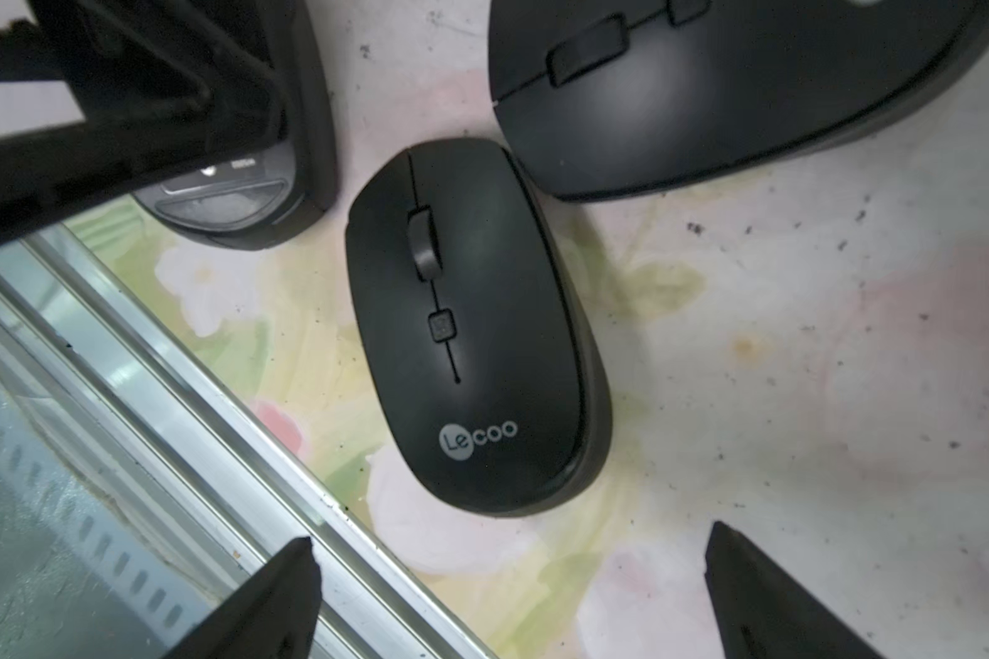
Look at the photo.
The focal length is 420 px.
Forward gap along the approach axis between gripper tips and the black mouse at x=475, y=331, in inches? 1 inch
